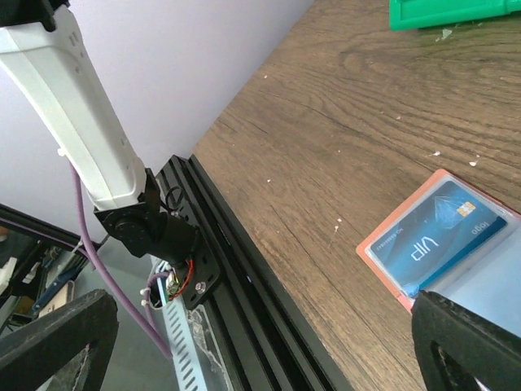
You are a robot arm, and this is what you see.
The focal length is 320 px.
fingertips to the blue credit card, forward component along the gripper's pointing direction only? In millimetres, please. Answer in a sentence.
Depth-wise, along the approach, the blue credit card lies in front of the fingers by 140 millimetres.
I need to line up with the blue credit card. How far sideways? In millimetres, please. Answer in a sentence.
The sideways correction needed to align the end effector with the blue credit card is 144 millimetres to the right.
